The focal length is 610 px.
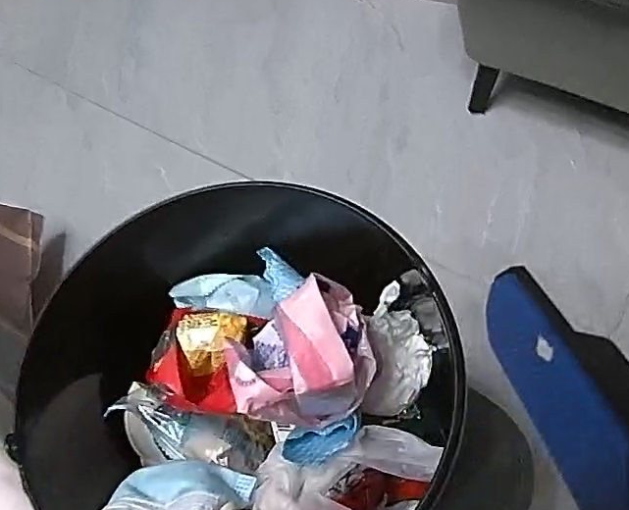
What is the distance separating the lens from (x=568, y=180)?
746 millimetres

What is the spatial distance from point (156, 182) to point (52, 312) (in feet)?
2.11

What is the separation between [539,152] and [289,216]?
55.8cm

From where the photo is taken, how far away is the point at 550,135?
786mm

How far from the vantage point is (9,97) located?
3.831ft

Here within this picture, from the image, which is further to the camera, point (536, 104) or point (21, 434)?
point (536, 104)

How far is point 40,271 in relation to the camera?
894 millimetres

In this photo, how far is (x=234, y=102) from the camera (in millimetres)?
973

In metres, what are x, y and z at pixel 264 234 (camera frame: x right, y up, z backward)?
(-0.029, 0.012, -0.356)

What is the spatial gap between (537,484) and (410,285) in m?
0.42

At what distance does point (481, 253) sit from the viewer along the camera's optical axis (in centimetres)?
73.6

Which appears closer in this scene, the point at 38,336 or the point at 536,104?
the point at 38,336

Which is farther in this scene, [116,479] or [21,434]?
[116,479]

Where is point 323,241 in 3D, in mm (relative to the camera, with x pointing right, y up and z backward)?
(5, 7, -342)

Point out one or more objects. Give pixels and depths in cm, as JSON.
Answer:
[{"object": "pink packet", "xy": [312, 344], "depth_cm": 26.5}, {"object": "black bin", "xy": [94, 283], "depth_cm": 33.2}, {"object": "red wrapper", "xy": [197, 357], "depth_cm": 29.9}]

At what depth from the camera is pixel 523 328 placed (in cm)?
10.4

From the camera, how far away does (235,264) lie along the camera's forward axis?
377mm

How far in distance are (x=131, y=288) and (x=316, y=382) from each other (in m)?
0.15
